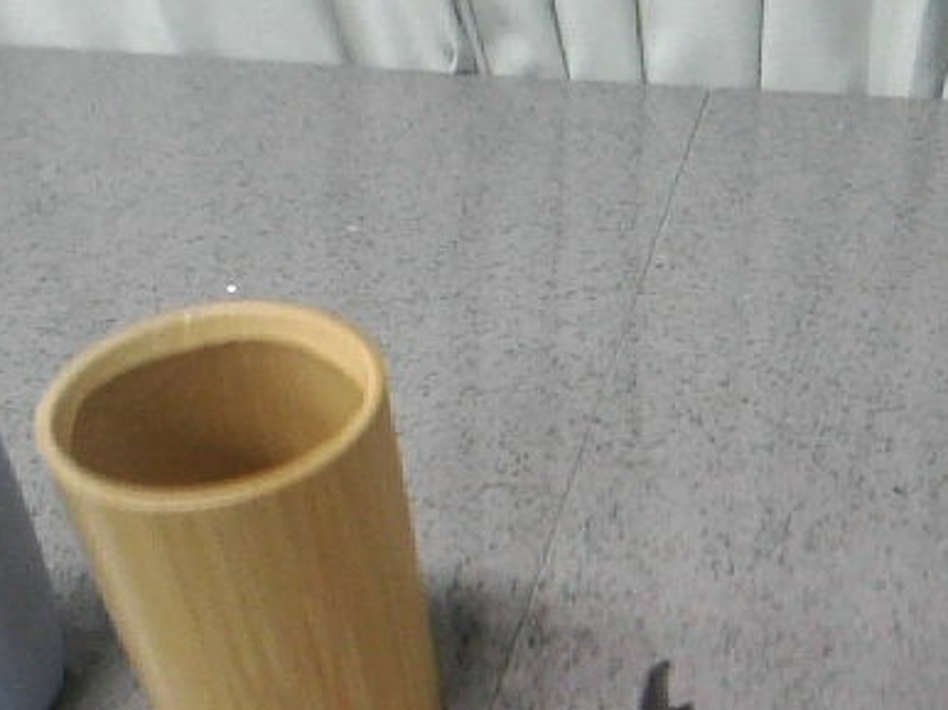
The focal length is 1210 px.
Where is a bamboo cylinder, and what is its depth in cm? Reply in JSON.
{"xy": [214, 443], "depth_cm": 34.1}
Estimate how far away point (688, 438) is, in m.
0.482
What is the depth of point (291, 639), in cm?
29.7
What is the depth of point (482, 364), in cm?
52.7
